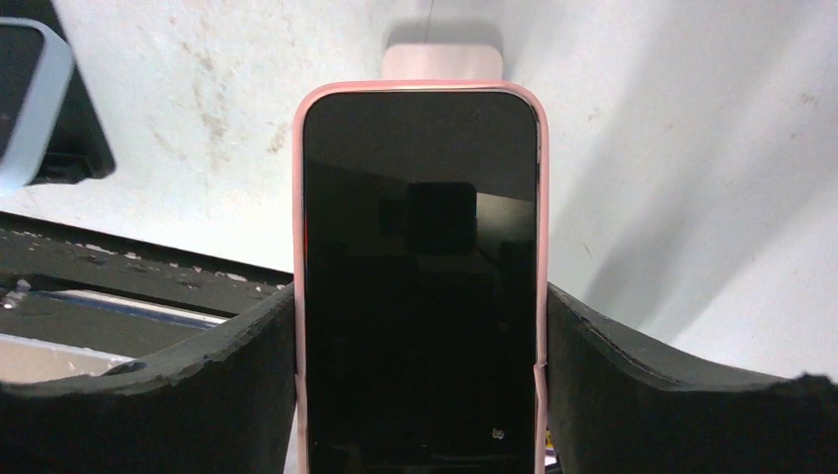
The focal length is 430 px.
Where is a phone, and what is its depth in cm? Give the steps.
Position in the image: (420, 153)
Opposite edges: (294, 277), (545, 277)
Apparent span = 545 - 294 = 251 px
Actual span ~ 7.4 cm
Depth = focal length * actual span / apparent span = 430 * 7.4 / 251 = 12.7 cm
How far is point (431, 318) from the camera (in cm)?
12.6
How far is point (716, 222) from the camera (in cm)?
28.7
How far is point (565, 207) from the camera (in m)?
0.284
